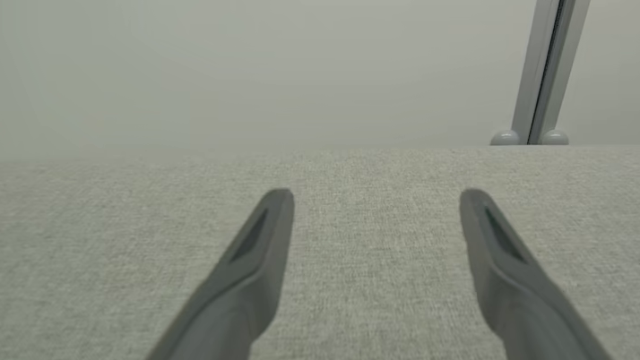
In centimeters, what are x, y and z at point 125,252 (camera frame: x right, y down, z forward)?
(-8.2, 3.1, 20.4)

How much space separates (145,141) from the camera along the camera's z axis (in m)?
0.624

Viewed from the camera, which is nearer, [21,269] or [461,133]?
[21,269]

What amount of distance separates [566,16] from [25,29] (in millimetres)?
651

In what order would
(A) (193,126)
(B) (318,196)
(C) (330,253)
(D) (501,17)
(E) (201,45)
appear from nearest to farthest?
(C) (330,253) → (B) (318,196) → (D) (501,17) → (E) (201,45) → (A) (193,126)

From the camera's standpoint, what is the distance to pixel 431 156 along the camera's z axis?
27.8 centimetres

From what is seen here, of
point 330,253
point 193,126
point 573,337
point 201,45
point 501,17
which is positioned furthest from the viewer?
point 193,126

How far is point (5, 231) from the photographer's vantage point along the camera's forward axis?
228 mm

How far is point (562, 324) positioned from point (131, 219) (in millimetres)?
207

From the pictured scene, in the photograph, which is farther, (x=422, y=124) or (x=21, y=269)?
(x=422, y=124)

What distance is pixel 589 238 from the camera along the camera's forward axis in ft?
0.603

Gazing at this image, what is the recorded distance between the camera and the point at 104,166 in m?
0.292

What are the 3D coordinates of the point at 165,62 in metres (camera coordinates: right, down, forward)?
(-0.186, -0.145, 0.567)

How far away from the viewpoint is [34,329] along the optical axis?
0.169 metres

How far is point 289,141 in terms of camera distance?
0.609m

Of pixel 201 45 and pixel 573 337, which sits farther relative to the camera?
pixel 201 45

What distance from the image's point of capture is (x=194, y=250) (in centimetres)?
20.1

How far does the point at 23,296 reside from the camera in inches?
7.25

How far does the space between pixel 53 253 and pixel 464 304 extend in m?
0.175

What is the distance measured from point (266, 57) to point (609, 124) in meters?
0.479

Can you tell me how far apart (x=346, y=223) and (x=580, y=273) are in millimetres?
105

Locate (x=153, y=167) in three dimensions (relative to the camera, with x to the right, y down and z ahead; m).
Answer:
(-0.099, -0.008, 0.284)

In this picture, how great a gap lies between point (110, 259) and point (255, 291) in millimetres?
143
